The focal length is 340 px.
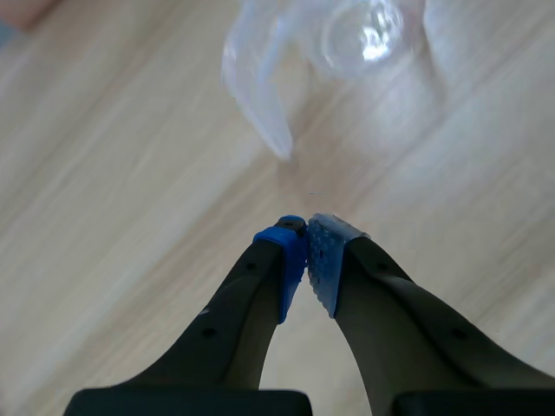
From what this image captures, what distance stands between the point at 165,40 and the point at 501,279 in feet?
1.023

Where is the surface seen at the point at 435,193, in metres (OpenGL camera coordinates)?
(0.085, 0.012, -0.185)

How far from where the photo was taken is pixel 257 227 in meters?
0.224

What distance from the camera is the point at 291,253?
111mm

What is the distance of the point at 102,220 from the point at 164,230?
68 mm

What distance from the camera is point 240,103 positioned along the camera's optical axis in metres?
0.251

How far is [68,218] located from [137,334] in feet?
0.428

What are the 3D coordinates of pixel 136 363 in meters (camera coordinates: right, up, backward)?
(-0.101, -0.105, -0.238)

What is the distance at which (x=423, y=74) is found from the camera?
202mm

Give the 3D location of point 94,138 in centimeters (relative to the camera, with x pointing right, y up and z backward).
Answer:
(-16.9, 7.0, -30.9)

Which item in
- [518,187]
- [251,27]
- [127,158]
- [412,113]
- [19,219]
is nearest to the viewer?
[518,187]

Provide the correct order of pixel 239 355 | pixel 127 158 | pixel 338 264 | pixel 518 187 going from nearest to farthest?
pixel 239 355, pixel 338 264, pixel 518 187, pixel 127 158

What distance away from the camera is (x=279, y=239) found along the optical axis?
0.107m

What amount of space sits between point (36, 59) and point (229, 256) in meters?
0.346

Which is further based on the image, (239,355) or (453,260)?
(453,260)

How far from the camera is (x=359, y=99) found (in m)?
0.215

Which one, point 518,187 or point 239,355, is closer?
point 239,355

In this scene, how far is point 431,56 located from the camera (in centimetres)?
20.2

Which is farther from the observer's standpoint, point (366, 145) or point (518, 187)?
point (366, 145)

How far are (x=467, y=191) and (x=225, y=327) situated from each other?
0.526 ft

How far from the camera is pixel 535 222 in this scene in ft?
0.539

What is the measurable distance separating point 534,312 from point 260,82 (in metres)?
0.215

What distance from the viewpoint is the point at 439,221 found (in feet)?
0.596
